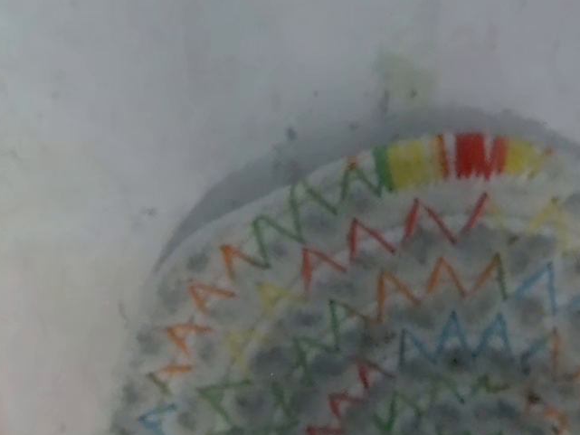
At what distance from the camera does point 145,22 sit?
0.304 ft

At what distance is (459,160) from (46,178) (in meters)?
0.064

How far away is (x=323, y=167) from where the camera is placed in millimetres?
87

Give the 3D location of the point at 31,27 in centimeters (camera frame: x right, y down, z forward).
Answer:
(-3.8, -2.7, 9.6)

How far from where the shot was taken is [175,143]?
0.096 meters

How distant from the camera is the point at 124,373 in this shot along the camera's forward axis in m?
0.102

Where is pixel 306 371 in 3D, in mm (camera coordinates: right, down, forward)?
(3, 21, 93)

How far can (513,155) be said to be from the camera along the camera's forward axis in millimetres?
82

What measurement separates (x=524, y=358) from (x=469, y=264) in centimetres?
1.6

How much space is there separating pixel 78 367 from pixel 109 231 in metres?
0.023

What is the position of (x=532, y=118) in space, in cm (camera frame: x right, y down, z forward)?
(3.5, -1.3, 8.4)

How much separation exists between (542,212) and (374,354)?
0.103ft

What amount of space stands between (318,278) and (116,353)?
0.038 metres

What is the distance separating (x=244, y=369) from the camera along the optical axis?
0.314 ft

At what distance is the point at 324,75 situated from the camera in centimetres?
8.9

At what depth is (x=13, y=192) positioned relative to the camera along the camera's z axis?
0.102 metres

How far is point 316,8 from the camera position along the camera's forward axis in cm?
8.7

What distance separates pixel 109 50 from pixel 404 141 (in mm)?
46
